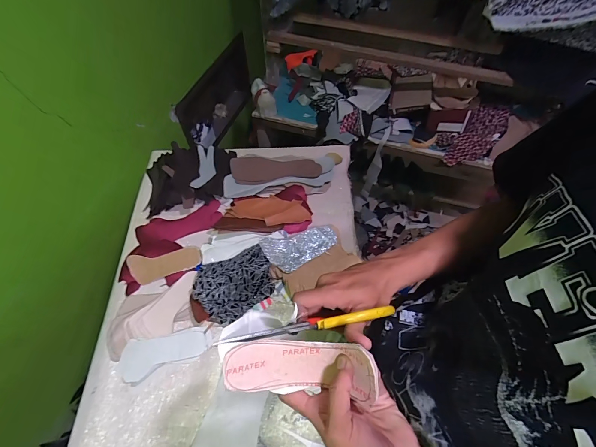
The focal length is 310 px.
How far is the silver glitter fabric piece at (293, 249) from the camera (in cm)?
75.4
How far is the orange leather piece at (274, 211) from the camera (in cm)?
82.3
